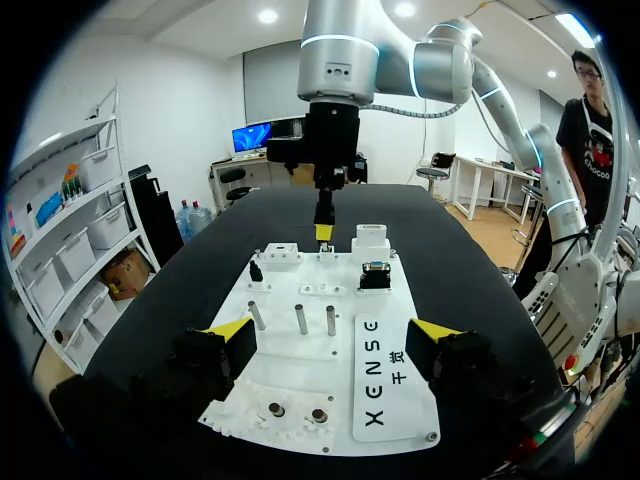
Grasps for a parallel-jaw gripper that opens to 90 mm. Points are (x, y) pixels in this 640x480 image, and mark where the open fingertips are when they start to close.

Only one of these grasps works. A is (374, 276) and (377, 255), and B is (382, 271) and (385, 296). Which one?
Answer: B

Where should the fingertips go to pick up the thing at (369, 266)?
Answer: [[345, 281], [403, 284]]

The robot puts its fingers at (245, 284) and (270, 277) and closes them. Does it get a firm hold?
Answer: Yes

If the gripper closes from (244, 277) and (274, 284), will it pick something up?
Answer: Yes

